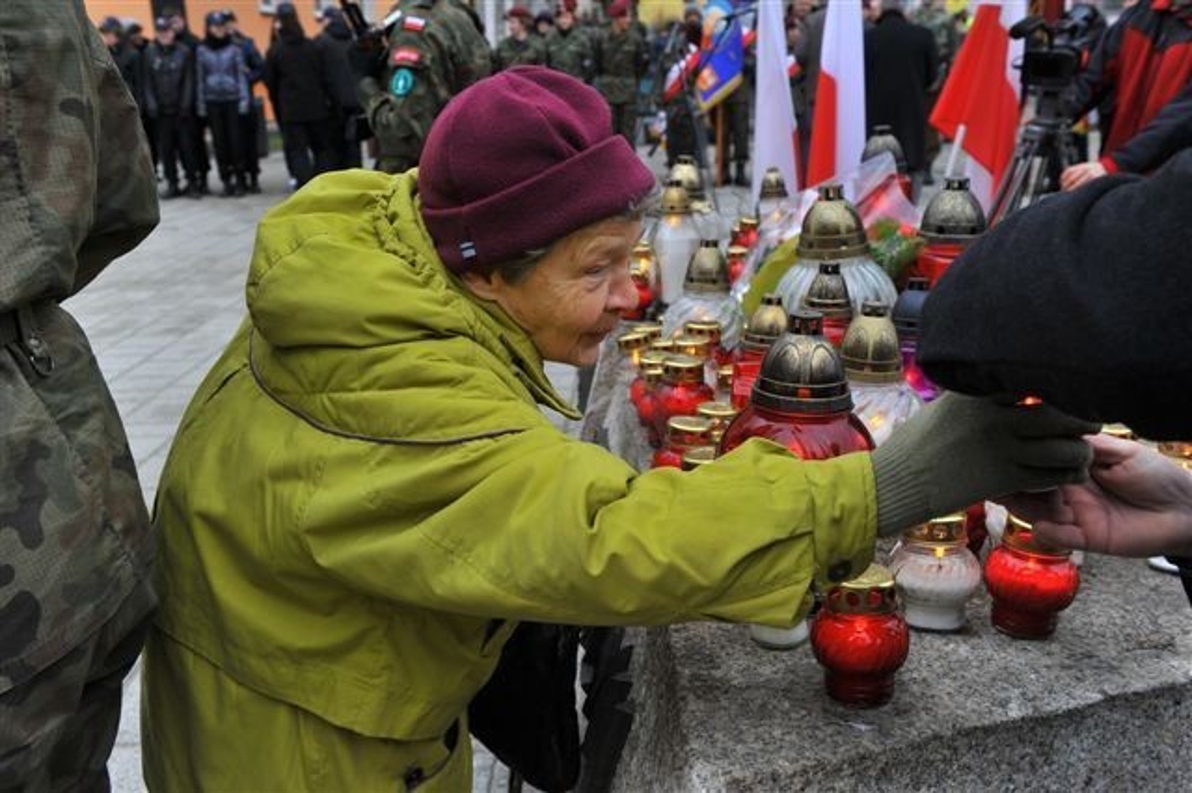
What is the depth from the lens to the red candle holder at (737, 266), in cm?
338.9
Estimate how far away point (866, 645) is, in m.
1.388
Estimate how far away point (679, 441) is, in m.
1.894
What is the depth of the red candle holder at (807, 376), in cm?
160.0
